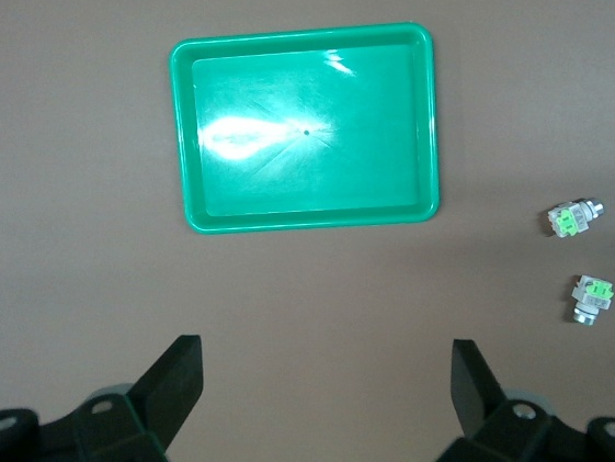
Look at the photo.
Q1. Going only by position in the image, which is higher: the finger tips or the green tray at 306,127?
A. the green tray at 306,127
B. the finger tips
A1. A. the green tray at 306,127

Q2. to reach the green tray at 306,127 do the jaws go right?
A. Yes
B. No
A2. B. No

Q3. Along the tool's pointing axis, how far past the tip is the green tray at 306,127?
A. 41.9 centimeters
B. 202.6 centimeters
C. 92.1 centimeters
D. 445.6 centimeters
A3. A. 41.9 centimeters

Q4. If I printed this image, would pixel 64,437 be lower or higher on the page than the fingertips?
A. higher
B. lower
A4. B. lower

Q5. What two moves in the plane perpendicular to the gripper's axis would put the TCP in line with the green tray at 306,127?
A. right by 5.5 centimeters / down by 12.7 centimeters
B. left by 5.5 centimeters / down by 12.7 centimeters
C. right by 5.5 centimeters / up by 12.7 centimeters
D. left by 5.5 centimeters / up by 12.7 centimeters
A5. D. left by 5.5 centimeters / up by 12.7 centimeters

